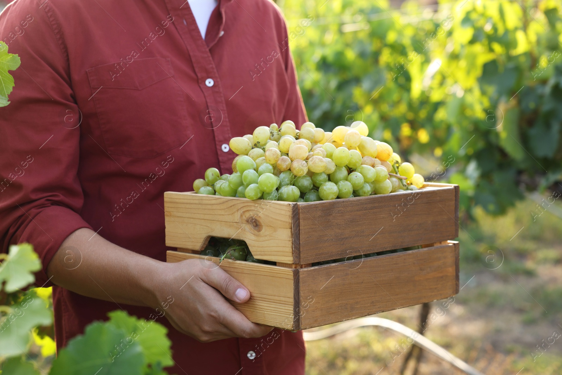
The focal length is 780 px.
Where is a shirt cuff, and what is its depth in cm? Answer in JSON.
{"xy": [52, 237], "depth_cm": 92.3}
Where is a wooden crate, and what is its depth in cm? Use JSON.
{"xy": [326, 241], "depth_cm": 88.1}
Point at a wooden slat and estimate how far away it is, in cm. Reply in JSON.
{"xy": [377, 284], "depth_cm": 93.5}
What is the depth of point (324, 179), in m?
0.922
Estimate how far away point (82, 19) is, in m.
0.981
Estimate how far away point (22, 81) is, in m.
0.934
